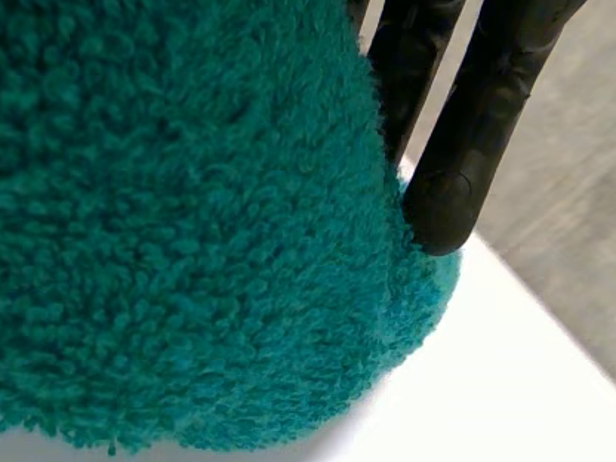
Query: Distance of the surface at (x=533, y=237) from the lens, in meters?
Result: 0.584
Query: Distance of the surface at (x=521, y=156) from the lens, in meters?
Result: 0.601
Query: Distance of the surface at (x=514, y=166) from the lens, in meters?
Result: 0.603
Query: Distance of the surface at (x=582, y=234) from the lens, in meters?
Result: 0.559
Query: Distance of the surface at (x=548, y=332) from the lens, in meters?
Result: 0.504
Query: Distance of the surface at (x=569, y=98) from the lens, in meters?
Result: 0.583
